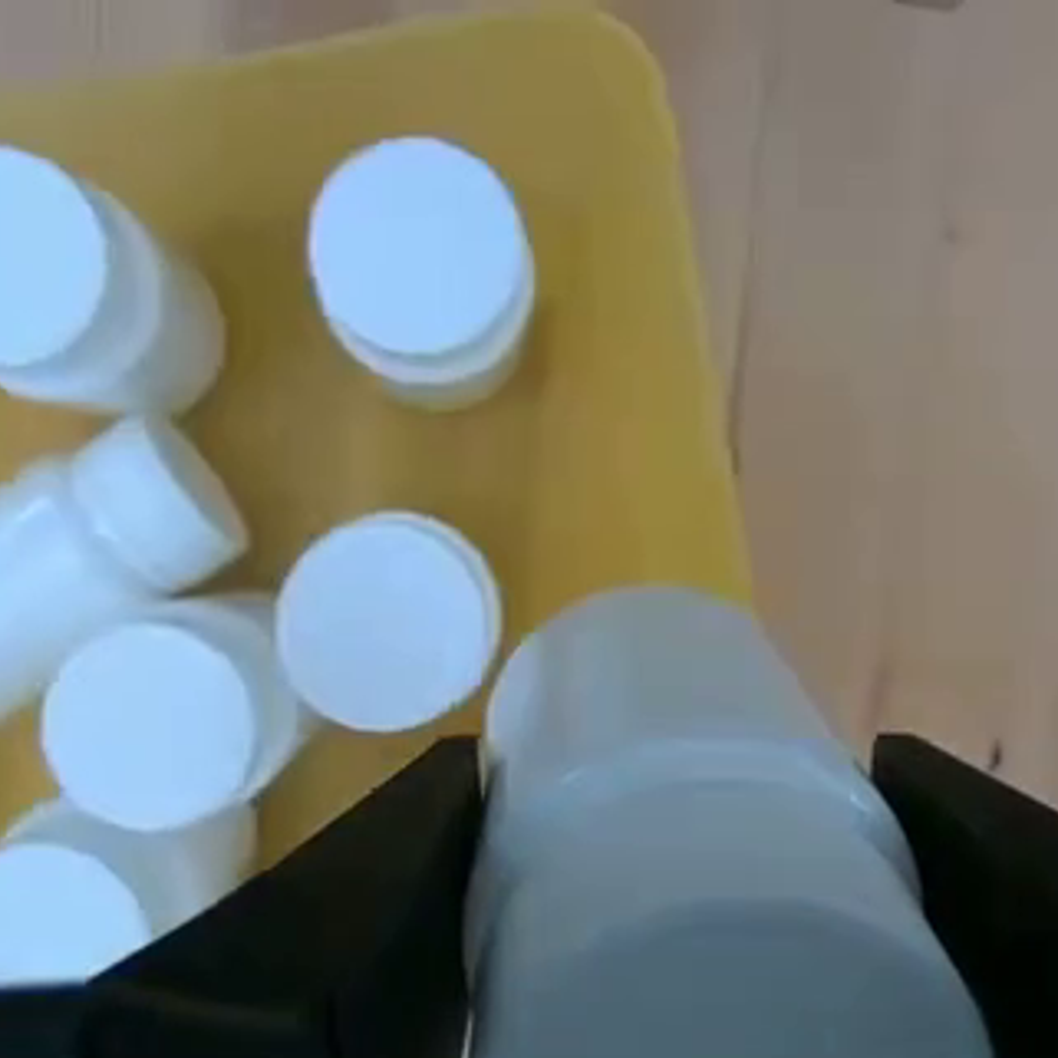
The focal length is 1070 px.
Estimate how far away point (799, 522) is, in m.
0.260
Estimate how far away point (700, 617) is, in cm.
12.6
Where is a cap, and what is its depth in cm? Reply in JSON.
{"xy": [393, 591], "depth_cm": 18.1}
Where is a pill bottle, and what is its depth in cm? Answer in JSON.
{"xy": [423, 262], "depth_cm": 17.7}
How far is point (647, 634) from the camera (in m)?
0.117
